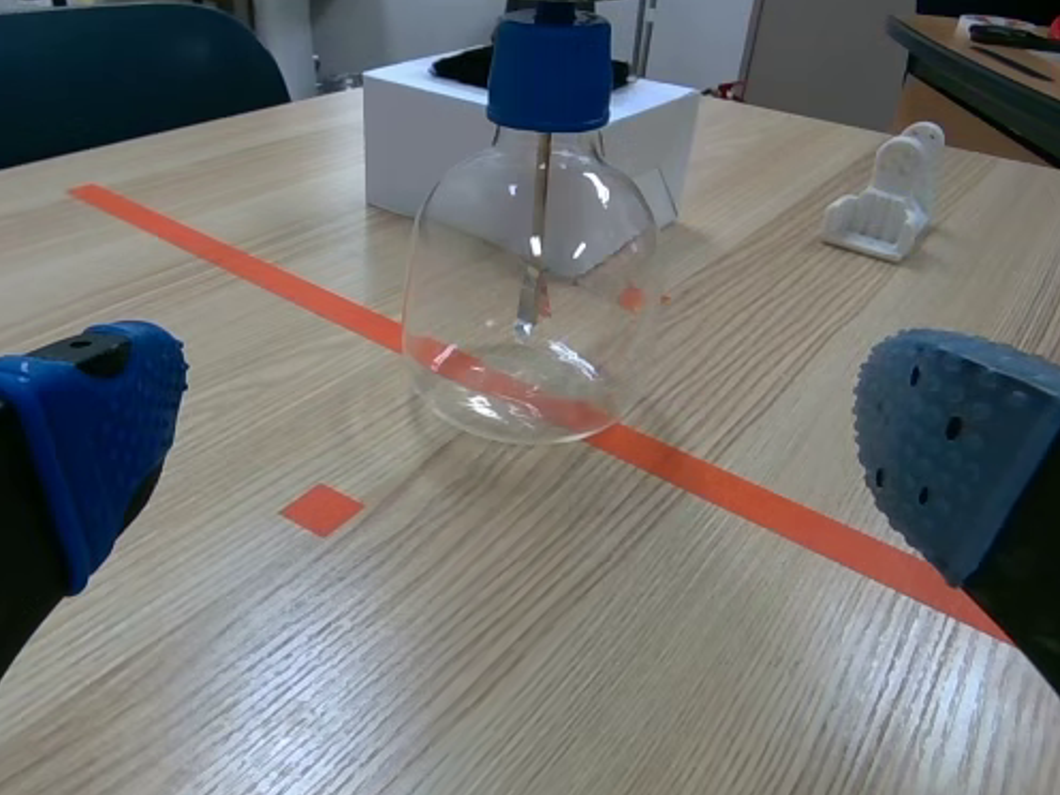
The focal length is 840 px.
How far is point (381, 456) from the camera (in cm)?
29.8
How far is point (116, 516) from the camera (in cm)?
9.8
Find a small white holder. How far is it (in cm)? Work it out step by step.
Pixel: (881, 223)
Edge pixels: (852, 248), (943, 146)
Size in the image = √((943 − 852)² + (248 − 146)²) = 137 px
Actual size ≈ 7.2 cm
Distance from the camera = focal length × actual size / size in the image = 840 × 7.2 / 137 = 44.1 cm
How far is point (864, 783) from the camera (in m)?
0.197
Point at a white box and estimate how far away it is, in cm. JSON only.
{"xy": [428, 122], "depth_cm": 45.3}
